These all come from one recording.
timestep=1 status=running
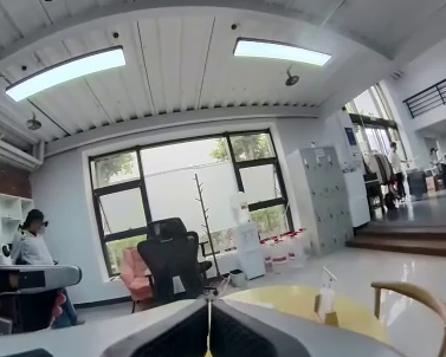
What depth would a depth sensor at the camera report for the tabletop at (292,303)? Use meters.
Roughly 0.49 m.

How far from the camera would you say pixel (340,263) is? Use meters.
Roughly 2.17 m.

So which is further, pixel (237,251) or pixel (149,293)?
Pixel (237,251).

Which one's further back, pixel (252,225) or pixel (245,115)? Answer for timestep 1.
Pixel (245,115).

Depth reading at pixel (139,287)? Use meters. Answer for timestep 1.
Roughly 1.81 m.

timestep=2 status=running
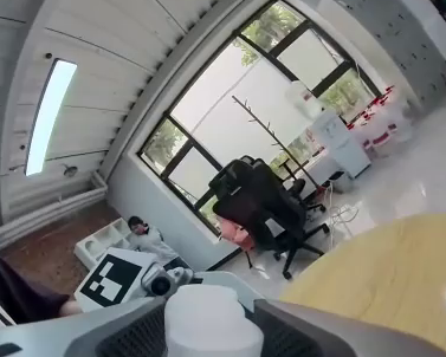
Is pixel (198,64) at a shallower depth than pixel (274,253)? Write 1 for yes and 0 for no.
0

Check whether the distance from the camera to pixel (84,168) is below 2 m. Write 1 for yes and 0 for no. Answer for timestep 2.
0

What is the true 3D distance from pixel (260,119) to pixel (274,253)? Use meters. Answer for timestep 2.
Roughly 1.96 m.

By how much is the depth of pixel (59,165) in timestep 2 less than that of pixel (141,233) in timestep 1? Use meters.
0.74 m.

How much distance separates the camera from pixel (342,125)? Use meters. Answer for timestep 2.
Roughly 1.91 m.

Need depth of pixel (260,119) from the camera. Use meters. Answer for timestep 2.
Roughly 2.75 m.

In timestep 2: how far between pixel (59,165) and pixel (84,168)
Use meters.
Roughly 0.62 m.

